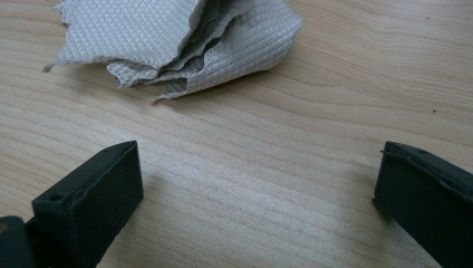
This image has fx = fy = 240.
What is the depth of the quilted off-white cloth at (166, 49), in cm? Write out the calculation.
Real size ≈ 10.6 cm
Opposite edges: (61, 49), (288, 49)
Size in pixels = 288 − 61 = 227 px
Depth = focal length × real size ÷ size in pixels = 240 × 10.6 ÷ 227 = 11.2 cm
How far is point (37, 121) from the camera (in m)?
0.111
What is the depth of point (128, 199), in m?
0.074
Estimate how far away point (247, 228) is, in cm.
8.9
